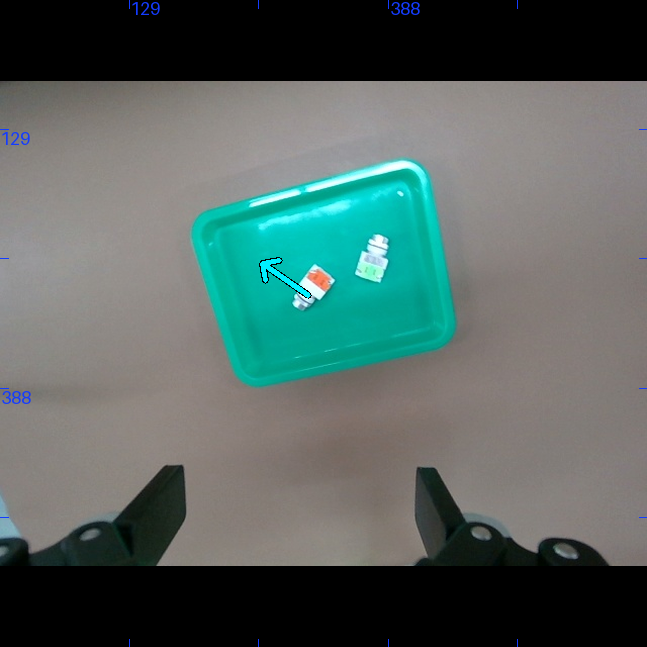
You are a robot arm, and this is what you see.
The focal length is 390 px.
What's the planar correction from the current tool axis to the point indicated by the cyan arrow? 3.3 inches to the left, 4.7 inches up
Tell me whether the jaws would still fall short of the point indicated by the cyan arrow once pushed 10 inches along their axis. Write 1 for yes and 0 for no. 1
